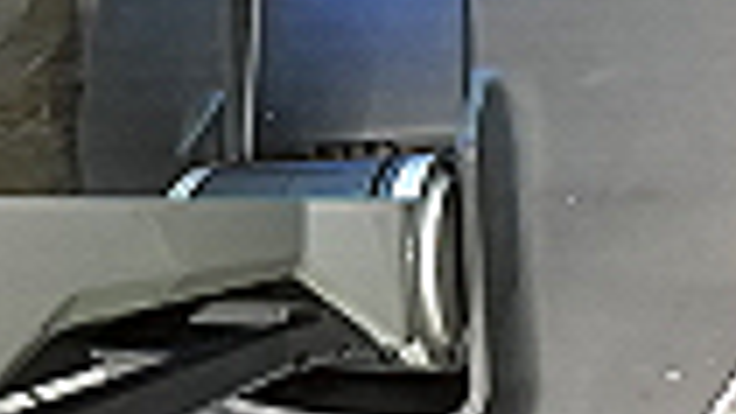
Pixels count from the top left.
**Question:** How far from the camera would you say point (641, 24) is, in cm? Just the number.
**Answer:** 35.5

**Question:** I'd like the distance from the camera to point (157, 3). I need it in cm. Just the number.
**Answer:** 50.4

**Question:** How far does the camera sit from point (157, 178), in cm? Just the number.
**Answer:** 49.3

**Question:** Compared with point (550, 157), is point (241, 24) closer to the camera?
**Answer:** No

**Question:** Say whether point (346, 256) sits closer to the lens than point (564, 263) does.
**Answer:** Yes

